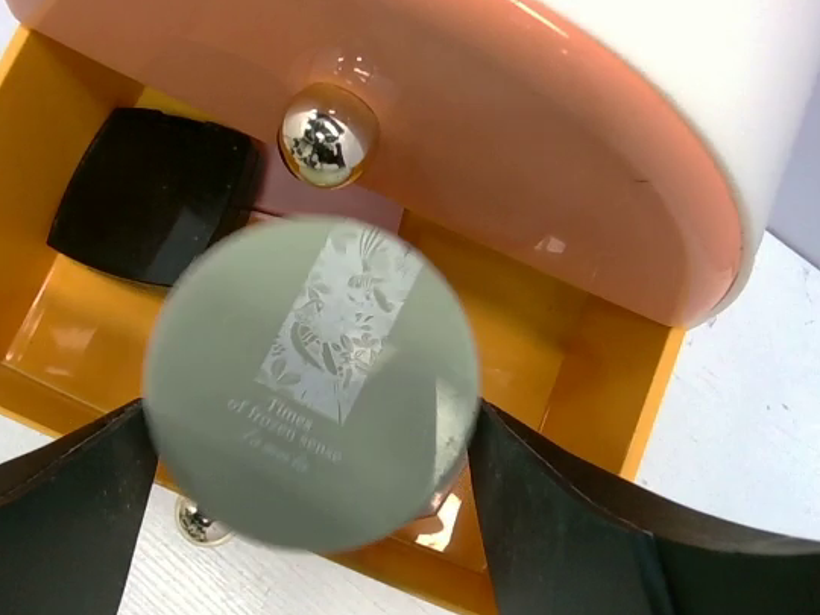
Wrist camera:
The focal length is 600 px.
Could a parallel gripper set to 4.6 in close around the grey-green round compact? True or false?
True
I'd like to know the width of the gold knob at (328, 129). Give it in inches.
0.8
Tell me how far it is between the grey-green round compact at (312, 369) and the gold knob at (328, 129). Give it in inches.
2.1
Estimate depth: the gold knob at (328, 129). Give it in inches.
5.1
